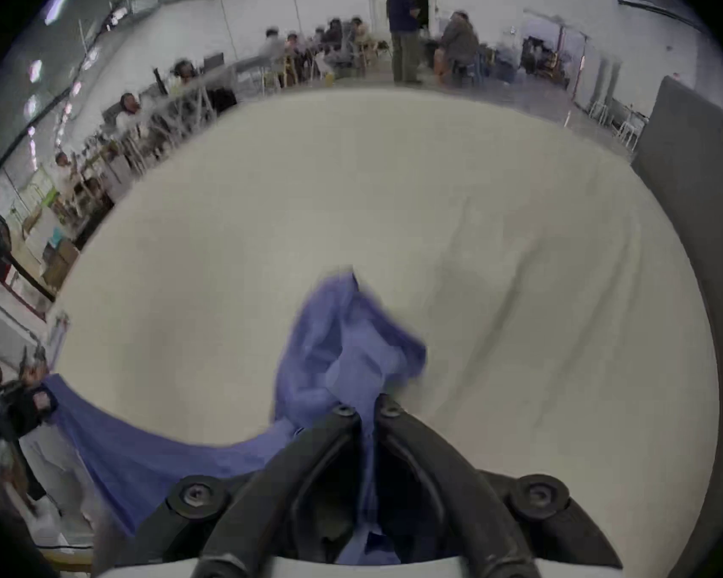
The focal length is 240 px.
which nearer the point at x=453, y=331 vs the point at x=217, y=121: the point at x=453, y=331
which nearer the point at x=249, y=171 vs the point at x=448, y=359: the point at x=448, y=359
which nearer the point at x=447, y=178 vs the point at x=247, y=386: the point at x=247, y=386
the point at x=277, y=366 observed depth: 23.6 centimetres
